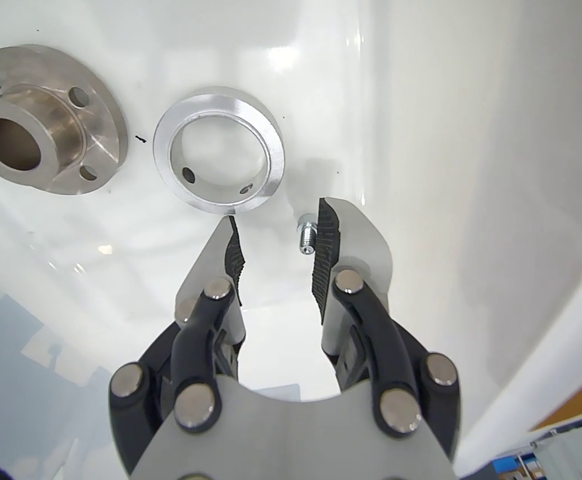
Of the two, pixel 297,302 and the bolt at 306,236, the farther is pixel 297,302.
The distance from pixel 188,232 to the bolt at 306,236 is 2.4 inches.
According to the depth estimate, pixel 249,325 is 7.9 inches from the camera.
